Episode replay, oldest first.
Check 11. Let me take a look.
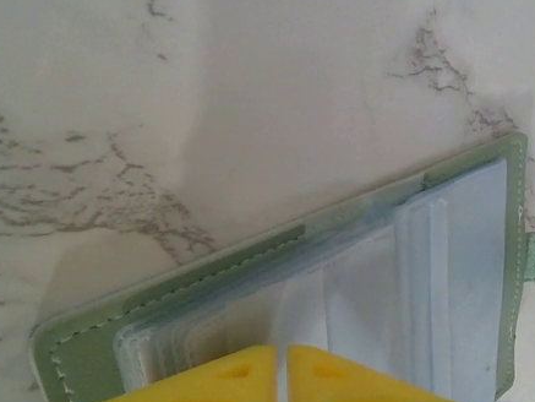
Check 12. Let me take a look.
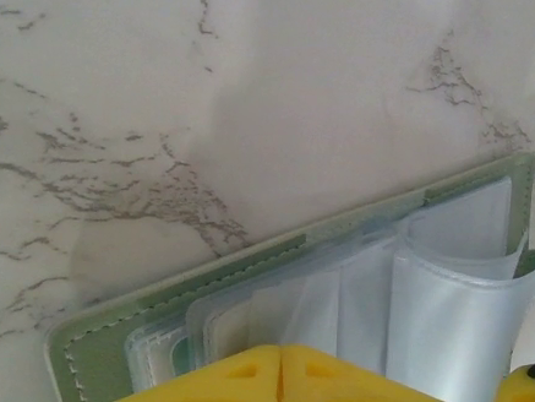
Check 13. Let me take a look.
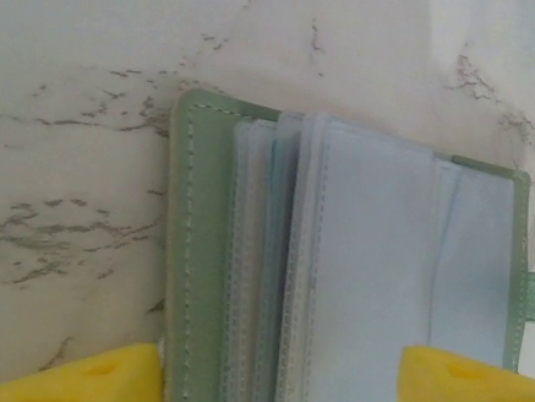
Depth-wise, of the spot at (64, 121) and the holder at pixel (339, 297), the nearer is the spot at (64, 121).
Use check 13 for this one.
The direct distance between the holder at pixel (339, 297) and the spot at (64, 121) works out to 67 mm.
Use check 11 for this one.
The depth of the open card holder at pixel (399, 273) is 132 mm.
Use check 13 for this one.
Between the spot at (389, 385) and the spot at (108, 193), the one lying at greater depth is the spot at (389, 385).
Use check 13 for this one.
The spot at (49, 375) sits 77 mm from the camera.
